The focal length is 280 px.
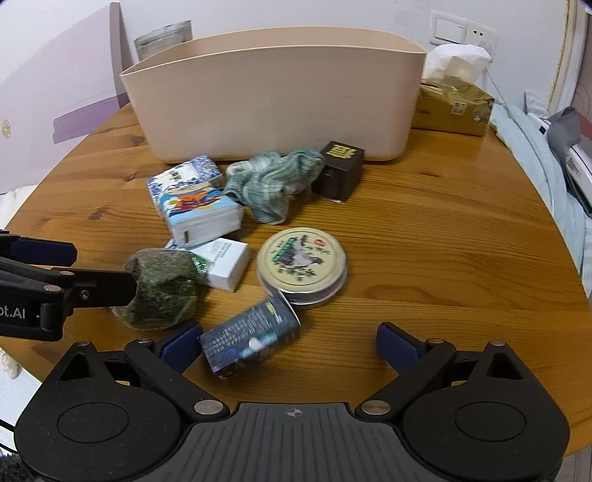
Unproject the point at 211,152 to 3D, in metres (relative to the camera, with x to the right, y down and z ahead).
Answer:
(-0.084, -0.089, 0.264)

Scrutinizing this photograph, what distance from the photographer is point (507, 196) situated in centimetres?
23.8

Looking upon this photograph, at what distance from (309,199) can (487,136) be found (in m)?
0.316

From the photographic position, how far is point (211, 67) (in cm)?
18.9

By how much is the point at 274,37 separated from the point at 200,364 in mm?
400

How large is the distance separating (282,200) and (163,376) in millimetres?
149

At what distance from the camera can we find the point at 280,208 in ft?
0.655

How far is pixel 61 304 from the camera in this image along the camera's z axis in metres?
0.080

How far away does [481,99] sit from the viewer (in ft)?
0.932

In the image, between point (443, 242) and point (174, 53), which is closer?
point (443, 242)

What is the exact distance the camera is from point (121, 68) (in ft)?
1.853

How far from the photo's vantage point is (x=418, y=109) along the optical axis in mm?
301

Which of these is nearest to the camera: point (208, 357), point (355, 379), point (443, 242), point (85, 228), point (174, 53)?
point (208, 357)

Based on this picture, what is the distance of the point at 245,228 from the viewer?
0.706ft

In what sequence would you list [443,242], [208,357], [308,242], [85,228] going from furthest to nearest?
[85,228]
[443,242]
[308,242]
[208,357]

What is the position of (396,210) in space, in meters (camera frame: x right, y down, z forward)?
(0.082, -0.025, 0.223)

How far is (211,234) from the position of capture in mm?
183

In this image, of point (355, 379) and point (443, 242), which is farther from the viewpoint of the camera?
point (443, 242)

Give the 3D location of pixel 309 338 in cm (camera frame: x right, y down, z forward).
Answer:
(0.8, 5.5, 15.5)

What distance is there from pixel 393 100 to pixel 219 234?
17.5 centimetres

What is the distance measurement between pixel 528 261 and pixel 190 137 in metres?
0.330

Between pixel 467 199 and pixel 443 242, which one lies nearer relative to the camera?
pixel 443 242

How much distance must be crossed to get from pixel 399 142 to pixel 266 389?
0.234 metres
